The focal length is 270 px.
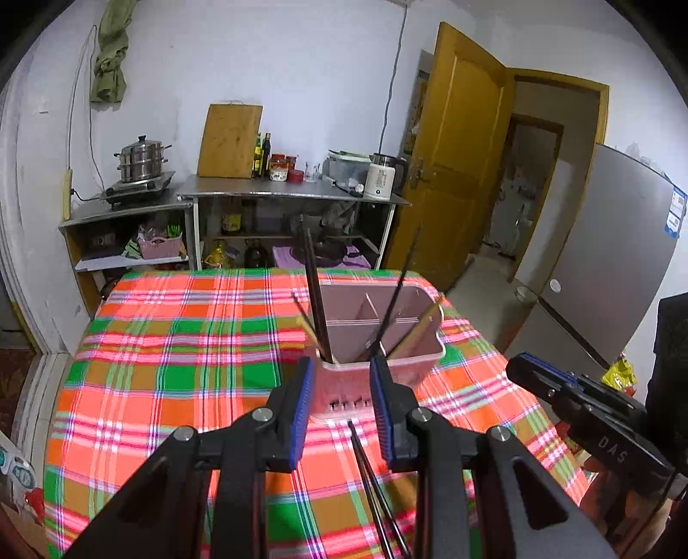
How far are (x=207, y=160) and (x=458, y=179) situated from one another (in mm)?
1557

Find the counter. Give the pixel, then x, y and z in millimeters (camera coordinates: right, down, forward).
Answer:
(172,344), at (-247, 72, 330)

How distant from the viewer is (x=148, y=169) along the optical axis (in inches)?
35.04

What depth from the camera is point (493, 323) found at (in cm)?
187.5

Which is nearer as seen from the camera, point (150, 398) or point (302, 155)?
point (150, 398)

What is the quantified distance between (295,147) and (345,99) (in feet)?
1.462

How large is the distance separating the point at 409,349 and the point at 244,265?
1493 millimetres

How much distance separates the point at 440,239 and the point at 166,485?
1.921 metres

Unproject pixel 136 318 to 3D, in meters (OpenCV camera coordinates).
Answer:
(-0.350, 0.040, 0.356)

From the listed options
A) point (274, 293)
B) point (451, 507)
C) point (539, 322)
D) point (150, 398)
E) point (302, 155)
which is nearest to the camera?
point (451, 507)

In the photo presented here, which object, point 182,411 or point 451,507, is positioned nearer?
point 451,507

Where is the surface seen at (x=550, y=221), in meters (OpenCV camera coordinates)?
(2.210, -0.782, 2.046)

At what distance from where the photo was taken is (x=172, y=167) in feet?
3.814

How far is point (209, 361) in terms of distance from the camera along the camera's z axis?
0.324 m

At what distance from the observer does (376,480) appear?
237 millimetres

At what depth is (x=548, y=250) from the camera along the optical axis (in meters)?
2.140

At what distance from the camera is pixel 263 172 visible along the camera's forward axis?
4.460ft

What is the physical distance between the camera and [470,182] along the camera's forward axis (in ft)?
5.141
